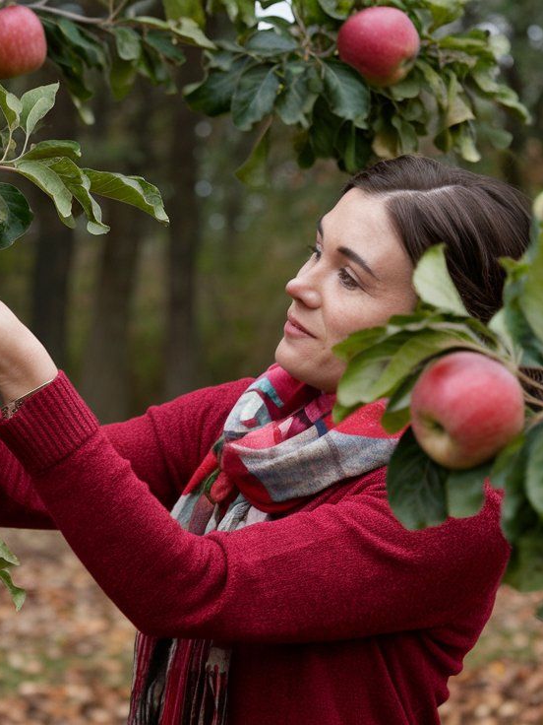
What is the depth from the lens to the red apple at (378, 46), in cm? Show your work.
Edges: (336, 46), (420, 46)
Real size across the line of sight ≈ 14.1 cm
Size in the image = 420 - 336 = 84 px
Focal length ≈ 1170 px
Depth = focal length · real size / size in the image = 1170 · 14.1 / 84 = 196.4 cm
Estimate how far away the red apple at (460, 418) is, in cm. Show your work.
Edges: (465, 351), (465, 469)
Real size across the line of sight ≈ 10.9 cm
Size in the image = 469 - 351 = 118 px
Depth = focal length · real size / size in the image = 1170 · 10.9 / 118 = 108.1 cm
